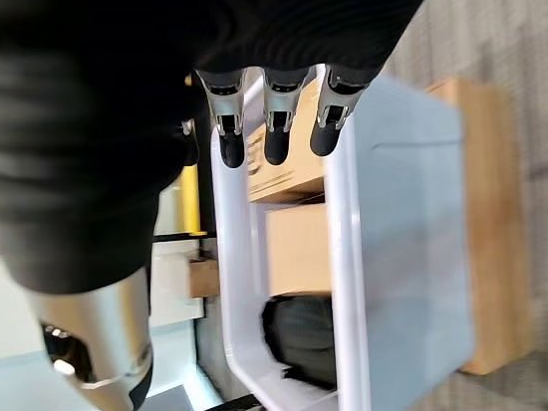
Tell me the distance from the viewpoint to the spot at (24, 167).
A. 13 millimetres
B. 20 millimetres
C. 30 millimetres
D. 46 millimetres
D
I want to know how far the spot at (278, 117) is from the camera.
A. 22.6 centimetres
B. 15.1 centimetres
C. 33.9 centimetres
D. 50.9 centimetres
B
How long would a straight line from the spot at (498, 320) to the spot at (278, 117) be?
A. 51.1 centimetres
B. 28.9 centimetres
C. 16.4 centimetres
A
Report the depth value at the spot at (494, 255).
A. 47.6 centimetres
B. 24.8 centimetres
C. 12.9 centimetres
A
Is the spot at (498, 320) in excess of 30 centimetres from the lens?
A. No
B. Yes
B
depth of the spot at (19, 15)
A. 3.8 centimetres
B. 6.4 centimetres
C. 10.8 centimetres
A
